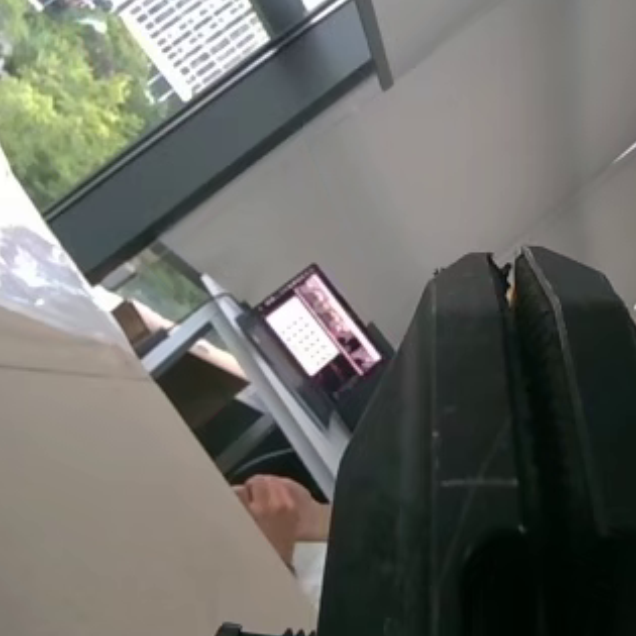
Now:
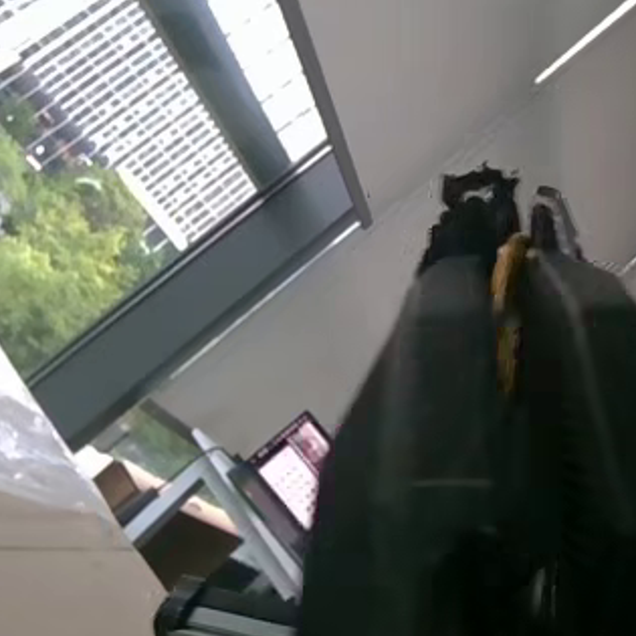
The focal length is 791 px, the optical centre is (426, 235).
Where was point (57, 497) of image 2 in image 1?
[78, 326]
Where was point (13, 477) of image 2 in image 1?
[35, 303]
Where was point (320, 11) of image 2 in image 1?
out of view
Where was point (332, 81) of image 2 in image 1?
out of view
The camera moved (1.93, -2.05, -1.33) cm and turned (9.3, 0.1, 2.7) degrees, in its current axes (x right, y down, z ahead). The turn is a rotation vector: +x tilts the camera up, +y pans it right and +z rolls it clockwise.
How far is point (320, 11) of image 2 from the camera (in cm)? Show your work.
Match in image 1: out of view, so can't triangulate
Estimated depth ≈ 112.0 cm
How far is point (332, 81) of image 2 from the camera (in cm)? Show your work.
Match in image 1: out of view, so can't triangulate
Estimated depth ≈ 123.9 cm
